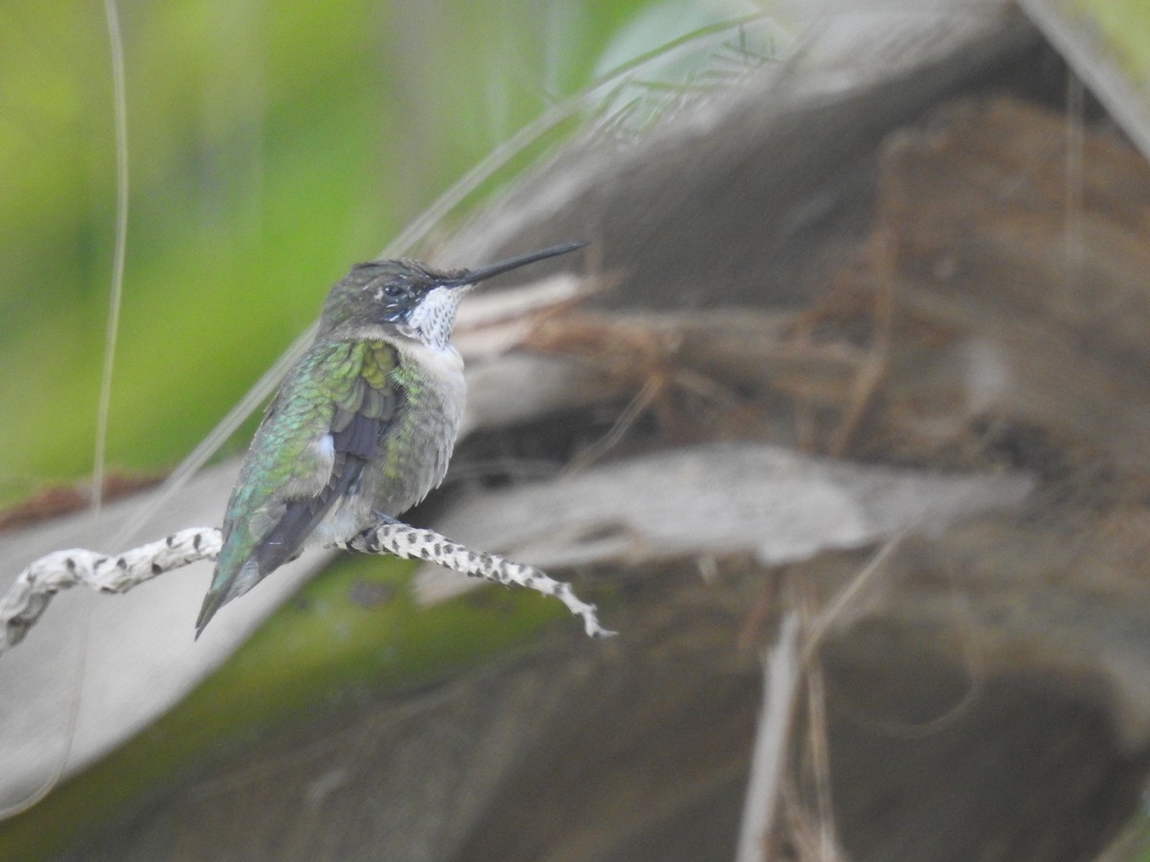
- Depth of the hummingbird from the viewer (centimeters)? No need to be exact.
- 24 cm
